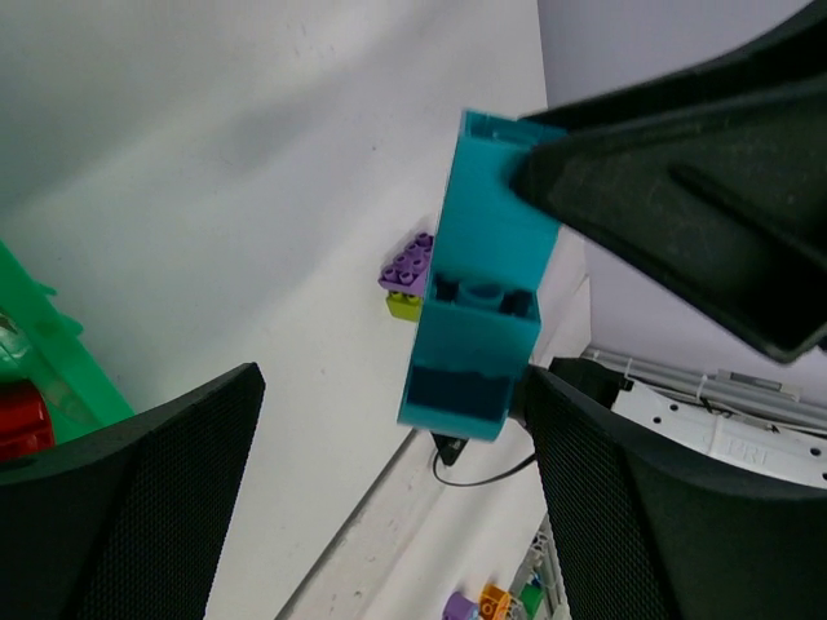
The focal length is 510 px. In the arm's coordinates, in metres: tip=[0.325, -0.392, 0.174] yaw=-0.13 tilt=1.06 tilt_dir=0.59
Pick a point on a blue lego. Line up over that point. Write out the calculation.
Blue lego: pixel (478, 332)
Spot straight below the gripper: (391, 373)
Gap right in the picture ≈ 0.007 m
Gap up in the picture ≈ 0.015 m
Picture right, in the arm's axes = (cos(yaw), sin(yaw)) = (cos(-0.13), sin(-0.13)) = (0.992, -0.130)
Picture up, in the arm's axes = (-sin(yaw), cos(yaw)) = (0.130, 0.992)
Move = gap right · picture right + gap up · picture up = 0.007 · (0.992, -0.130) + 0.015 · (0.130, 0.992) = (0.009, 0.014) m
New position = tip + move = (0.325, -0.392) + (0.009, 0.014) = (0.334, -0.378) m
Distance to move = √(0.009² + 0.014²) = 0.017 m
Lined up to begin with (within 0.02 m)? 0.017 < 0.02, so yes
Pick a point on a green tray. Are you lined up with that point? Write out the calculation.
Green tray: pixel (41, 349)
Spot straight below the gripper: (391, 373)
Gap right in the picture ≈ -0.061 m
Gap up in the picture ≈ 0.006 m
Picture right, in the arm's axes = (cos(yaw), sin(yaw)) = (cos(-0.13), sin(-0.13)) = (0.992, -0.130)
Picture up, in the arm's axes = (-sin(yaw), cos(yaw)) = (0.130, 0.992)
Move = gap right · picture right + gap up · picture up = -0.061 · (0.992, -0.130) + 0.006 · (0.130, 0.992) = (-0.060, 0.014) m
New position = tip + move = (0.325, -0.392) + (-0.060, 0.014) = (0.265, -0.378) m
Distance to move = √((-0.060)² + 0.014²) = 0.062 m
Lined up (within 0.02 m)? 0.062 ≥ 0.02, so no
